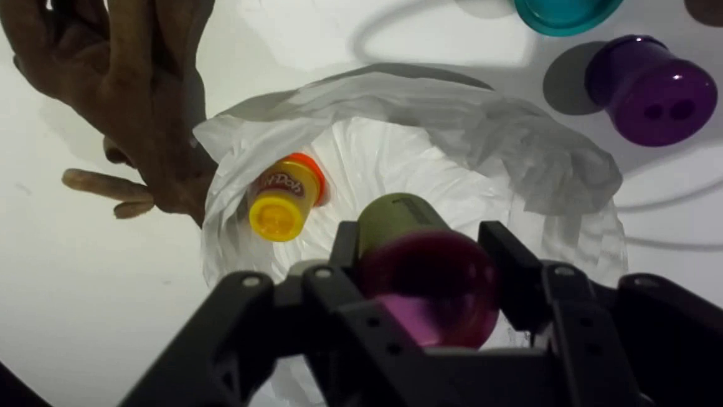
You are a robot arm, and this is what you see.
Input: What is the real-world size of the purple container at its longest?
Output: Judging from the image, the purple container is about 6.8 centimetres long.
